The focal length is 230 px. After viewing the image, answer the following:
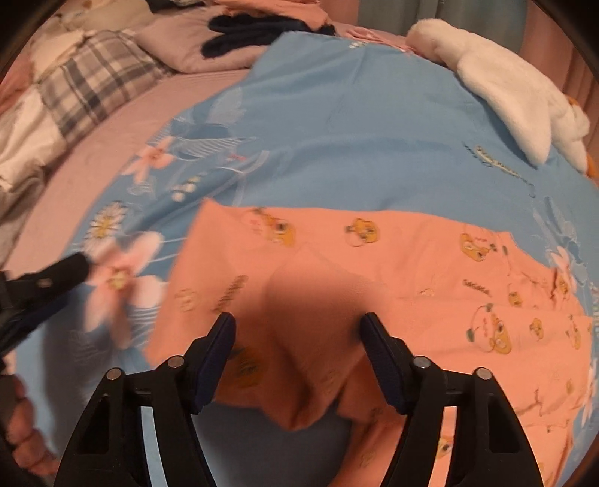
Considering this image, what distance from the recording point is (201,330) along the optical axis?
12.2 centimetres

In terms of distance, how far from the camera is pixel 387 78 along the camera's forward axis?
0.993ft

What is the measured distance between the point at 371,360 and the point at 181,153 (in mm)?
282

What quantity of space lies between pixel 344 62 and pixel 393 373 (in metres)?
0.459

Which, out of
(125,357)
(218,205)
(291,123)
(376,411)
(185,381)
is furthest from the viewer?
(291,123)

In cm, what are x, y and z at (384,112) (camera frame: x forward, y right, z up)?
(27.3, 12.4, 21.3)

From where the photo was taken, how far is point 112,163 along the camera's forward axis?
0.791 ft

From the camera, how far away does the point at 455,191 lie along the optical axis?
203mm

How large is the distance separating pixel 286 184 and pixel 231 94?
0.232m

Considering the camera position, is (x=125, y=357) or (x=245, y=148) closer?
(x=125, y=357)

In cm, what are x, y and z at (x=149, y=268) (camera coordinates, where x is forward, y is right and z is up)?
(15.9, -12.1, -0.9)

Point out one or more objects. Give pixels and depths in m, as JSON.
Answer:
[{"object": "orange printed garment", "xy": [374, 262], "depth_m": 0.158}]

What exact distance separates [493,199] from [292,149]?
24.7cm

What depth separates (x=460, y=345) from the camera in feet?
0.410

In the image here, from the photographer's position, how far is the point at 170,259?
0.535 feet

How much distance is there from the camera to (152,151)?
0.241 m

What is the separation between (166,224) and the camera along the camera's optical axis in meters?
0.174

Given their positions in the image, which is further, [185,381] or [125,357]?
[125,357]
